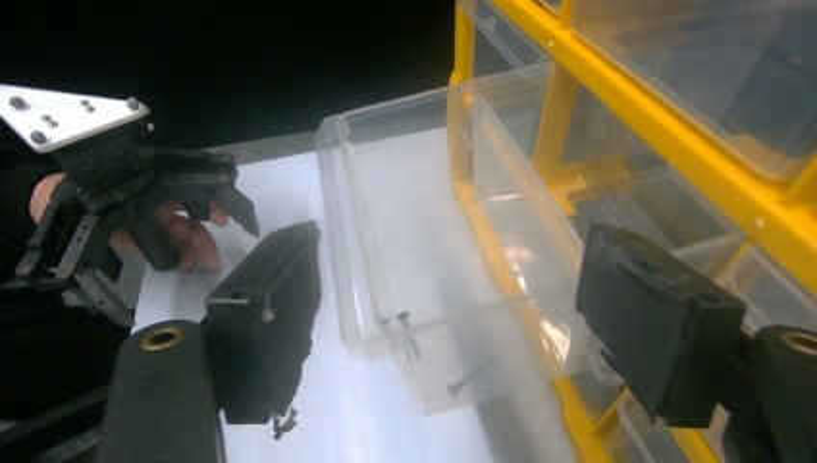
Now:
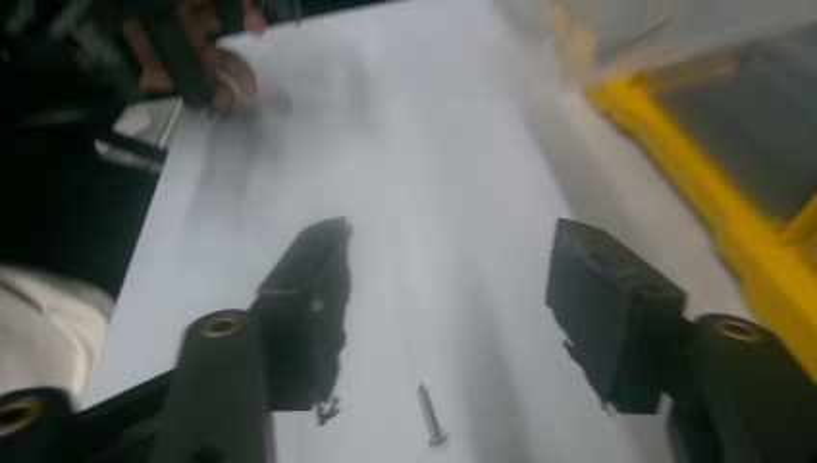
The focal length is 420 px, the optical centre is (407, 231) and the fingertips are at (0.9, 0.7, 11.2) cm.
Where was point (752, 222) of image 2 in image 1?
[579, 414]
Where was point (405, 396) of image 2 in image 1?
out of view
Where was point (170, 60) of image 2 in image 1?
[145, 244]
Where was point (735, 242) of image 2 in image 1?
[570, 426]
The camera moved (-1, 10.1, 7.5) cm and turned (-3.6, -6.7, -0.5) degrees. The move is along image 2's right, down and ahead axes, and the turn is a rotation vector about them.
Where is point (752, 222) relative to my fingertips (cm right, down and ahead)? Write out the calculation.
Same point in image 1: (579, 414)
Lens distortion: small
With the camera's turn undone = (579, 414) rotated by (3.6, 6.7, 0.5) degrees = (633, 394)
Shift in y = 394 − 222 = 172 px
Pixels from centre = 394 − 231 = 163 px
Depth = (focal length × move down − pixels from centre × move ahead) / shift = (420 × 10.1 − 163 × 7.5) / 172 = (4242 − 1222.5) / 172 = 3019.5 / 172 = 17.6 cm
Right of the camera ≈ 14.6 cm
Down from the camera ≈ -0.3 cm
Offset = (right, down, depth) − fingertips = (14.6, -0.3, 17.6) − (0.9, 0.7, 11.2) = (13.7, -1.0, 6.4) cm
Between the fingers? no
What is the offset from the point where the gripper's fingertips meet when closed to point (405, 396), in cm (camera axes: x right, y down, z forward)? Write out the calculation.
Same point in image 1: out of view, so can't triangulate
Estimated depth ≈ 17.8 cm
Right of the camera = (x − centre x) × depth / focal length = (405 − 407) × 17.8 / 420 = -0.1 cm
Down from the camera = (y − centre y) × depth / focal length = (396 − 231) × 17.8 / 420 = 7.0 cm
Offset = (right, down, depth) − fingertips = (-0.1, 7.0, 17.8) − (0.9, 0.7, 11.2) = (-1.0, 6.3, 6.6) cm
Between the fingers? no
